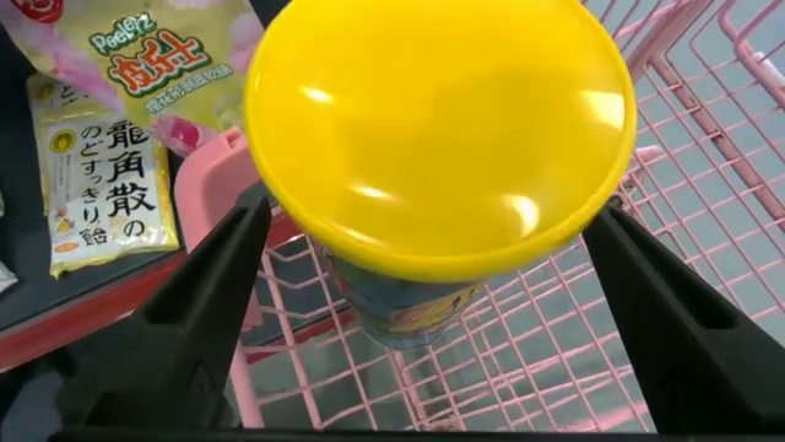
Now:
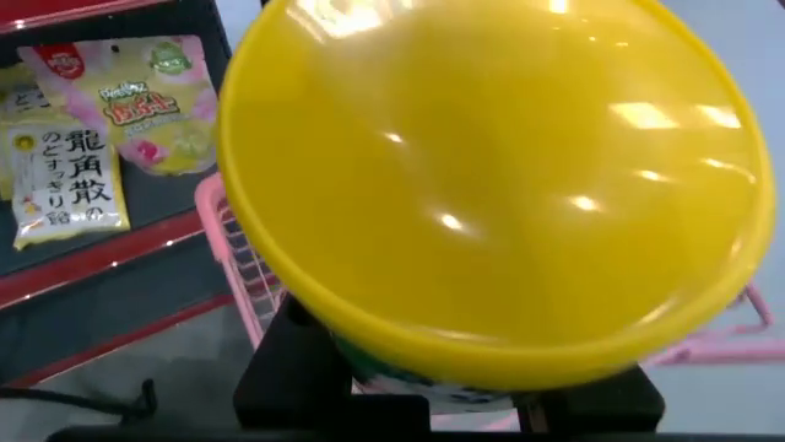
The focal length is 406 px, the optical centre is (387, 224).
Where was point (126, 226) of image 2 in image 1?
[174, 244]
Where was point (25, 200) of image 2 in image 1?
[58, 215]
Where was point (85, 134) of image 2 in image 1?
[128, 124]
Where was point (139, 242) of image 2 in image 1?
hidden
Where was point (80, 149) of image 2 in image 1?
[122, 144]
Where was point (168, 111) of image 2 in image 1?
[197, 63]
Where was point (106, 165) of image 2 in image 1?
[149, 162]
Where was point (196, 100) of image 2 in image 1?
[233, 38]
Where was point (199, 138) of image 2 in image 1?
hidden
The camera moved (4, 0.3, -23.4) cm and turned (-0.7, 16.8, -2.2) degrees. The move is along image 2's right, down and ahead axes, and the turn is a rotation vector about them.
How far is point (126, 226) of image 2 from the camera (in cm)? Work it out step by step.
Match in image 1: (174, 244)
Lens distortion: small
Without the rotation = (174, 244) rotated by (0.7, -16.8, 2.2) degrees = (-12, 230)
Shift in x = -12 - 126 = -138 px
Pixels from centre = -12 - 387 = -399 px
Depth = (focal length * move right - pixels from centre * move ahead) / shift = (406 * 4 - (-399) * (-23.4)) / (-138) = (1624 - 9336.6) / (-138) = -7712.6 / (-138) = 55.9 cm
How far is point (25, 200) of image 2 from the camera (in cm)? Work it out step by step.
Match in image 1: (58, 215)
Lens distortion: small
Without the rotation = (58, 215) rotated by (0.7, -16.8, 2.2) degrees = (-210, 185)
Shift in x = -210 - 25 = -235 px
Pixels from centre = -210 - 387 = -597 px
Depth = (focal length * move right - pixels from centre * move ahead) / shift = (406 * 4 - (-597) * (-23.4)) / (-235) = (1624 - 13969.8) / (-235) = -12345.8 / (-235) = 52.5 cm
